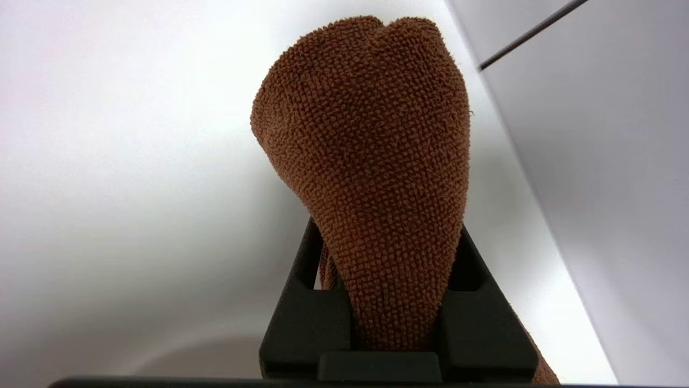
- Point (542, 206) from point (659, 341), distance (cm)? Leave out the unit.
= 9.5
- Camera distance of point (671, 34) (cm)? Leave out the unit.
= 13.9
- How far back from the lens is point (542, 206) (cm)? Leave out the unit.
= 23.1
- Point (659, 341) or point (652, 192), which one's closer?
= point (652, 192)
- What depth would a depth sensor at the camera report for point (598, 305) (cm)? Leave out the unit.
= 22.4
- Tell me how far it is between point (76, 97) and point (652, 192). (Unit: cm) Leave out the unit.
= 28.2
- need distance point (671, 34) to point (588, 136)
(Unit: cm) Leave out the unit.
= 5.7
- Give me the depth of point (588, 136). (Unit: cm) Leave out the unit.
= 18.5
